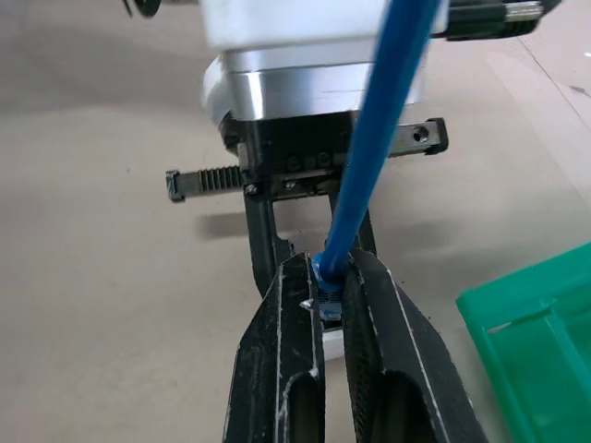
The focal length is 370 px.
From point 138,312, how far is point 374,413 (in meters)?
0.110

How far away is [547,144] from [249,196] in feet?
0.607

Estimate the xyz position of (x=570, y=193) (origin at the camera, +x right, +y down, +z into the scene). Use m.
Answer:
(0.149, -0.015, 0.192)

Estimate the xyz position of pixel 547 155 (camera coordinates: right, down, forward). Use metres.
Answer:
(0.145, -0.038, 0.204)

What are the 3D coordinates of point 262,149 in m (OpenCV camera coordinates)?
(-0.008, -0.022, 0.111)

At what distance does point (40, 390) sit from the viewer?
5.05 inches

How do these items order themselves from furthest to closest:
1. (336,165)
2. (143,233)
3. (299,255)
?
(143,233) > (336,165) > (299,255)

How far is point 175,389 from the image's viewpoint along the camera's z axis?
13.2 centimetres

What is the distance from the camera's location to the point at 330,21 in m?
0.078

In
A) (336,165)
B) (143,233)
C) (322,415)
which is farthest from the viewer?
(143,233)

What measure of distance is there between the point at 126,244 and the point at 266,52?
11.1cm

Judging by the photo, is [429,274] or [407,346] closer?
[407,346]

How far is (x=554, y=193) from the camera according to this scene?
0.192m

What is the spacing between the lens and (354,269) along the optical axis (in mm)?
81

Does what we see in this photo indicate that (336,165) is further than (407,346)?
Yes

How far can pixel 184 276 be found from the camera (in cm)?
15.2

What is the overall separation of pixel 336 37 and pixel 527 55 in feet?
0.771

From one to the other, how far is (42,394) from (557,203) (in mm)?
245

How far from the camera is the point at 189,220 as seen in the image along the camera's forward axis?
0.538ft

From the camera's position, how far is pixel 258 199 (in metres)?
0.126

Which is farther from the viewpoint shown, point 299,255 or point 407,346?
point 299,255

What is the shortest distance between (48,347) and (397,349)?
13.3 cm

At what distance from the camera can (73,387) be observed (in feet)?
0.425
